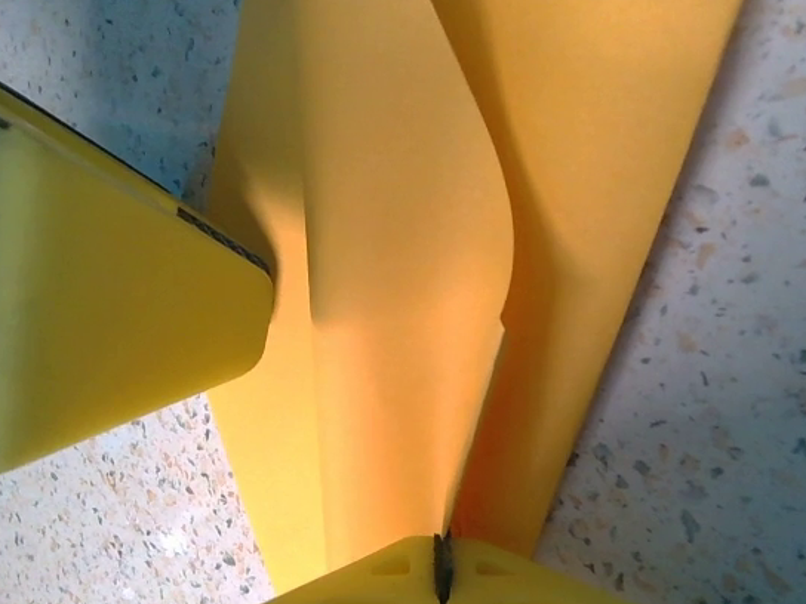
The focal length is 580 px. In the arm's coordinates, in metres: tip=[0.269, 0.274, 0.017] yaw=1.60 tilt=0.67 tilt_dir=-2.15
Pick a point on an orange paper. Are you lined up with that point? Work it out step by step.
Orange paper: pixel (390, 215)
Spot straight below the gripper: (475, 546)
Gap right in the picture ≈ -0.009 m
Gap up in the picture ≈ 0.057 m
Picture right, in the arm's axes = (cos(yaw), sin(yaw)) = (cos(1.60), sin(1.60)) = (-0.029, 1.000)
Picture up, in the arm's axes = (-sin(yaw), cos(yaw)) = (-1.000, -0.029)
Move = gap right × picture right + gap up × picture up = -0.009 × (-0.029, 1.000) + 0.057 × (-1.000, -0.029) = (-0.057, -0.011) m
Goal = tip + move = (0.269, 0.274) + (-0.057, -0.011) = (0.212, 0.263) m
Distance to move = √((-0.057)² + (-0.011)²) = 0.058 m
Lined up (within 0.02 m)? 0.058 ≥ 0.02, so no
